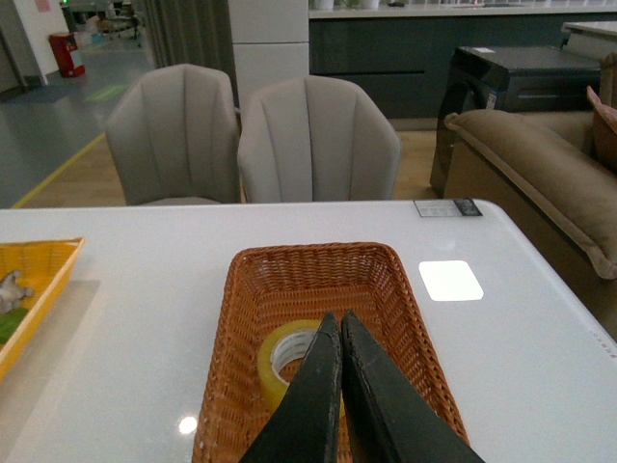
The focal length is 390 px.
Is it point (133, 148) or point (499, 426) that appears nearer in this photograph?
point (499, 426)

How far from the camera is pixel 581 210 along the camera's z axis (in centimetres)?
98.2

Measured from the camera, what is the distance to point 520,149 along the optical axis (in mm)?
1272

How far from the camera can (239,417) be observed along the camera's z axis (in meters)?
0.411

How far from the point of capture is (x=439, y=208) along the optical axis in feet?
2.754

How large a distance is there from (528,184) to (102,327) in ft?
3.928

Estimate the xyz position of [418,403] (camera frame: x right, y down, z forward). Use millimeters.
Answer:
(20, 30, 67)

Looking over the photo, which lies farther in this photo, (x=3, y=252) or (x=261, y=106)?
(x=261, y=106)

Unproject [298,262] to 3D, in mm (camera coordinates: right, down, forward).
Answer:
(-15, 41, 586)

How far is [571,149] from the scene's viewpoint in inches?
48.03

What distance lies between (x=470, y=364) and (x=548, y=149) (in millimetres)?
994

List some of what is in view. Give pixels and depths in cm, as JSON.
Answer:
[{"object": "tape", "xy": [280, 355], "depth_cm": 44.7}, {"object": "basket", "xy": [308, 262], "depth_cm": 58.6}]

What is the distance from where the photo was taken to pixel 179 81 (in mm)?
1317

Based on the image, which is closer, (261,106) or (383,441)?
(383,441)

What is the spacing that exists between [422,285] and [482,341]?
4.97 inches

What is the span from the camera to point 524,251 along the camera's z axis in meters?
0.717

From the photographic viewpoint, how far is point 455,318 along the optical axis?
1.846 feet

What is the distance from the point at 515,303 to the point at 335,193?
704 mm
